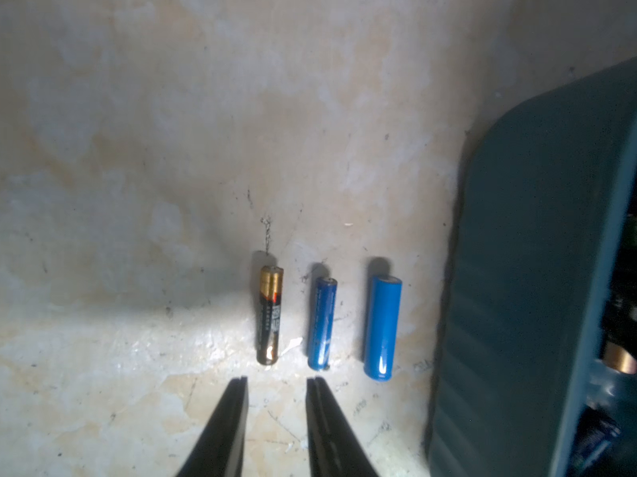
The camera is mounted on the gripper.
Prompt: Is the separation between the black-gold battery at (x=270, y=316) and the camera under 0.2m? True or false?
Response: true

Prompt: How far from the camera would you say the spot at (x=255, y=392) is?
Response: It's 132mm away.

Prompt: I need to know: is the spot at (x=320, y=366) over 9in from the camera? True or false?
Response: false

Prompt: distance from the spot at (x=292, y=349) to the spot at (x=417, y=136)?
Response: approx 117mm

